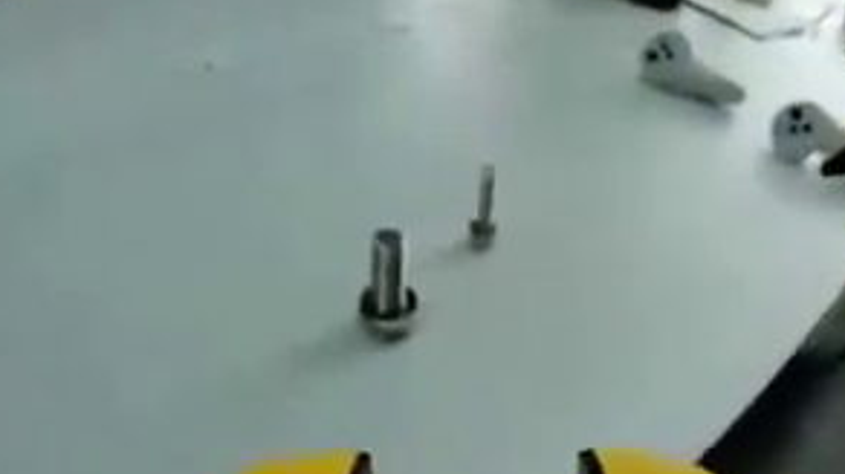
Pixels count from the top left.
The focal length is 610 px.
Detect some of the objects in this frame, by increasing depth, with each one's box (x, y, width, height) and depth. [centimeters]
- metal bolt: [368, 228, 37, 90]; 33.9 cm
- white VR controller: [640, 32, 107, 75]; 67.4 cm

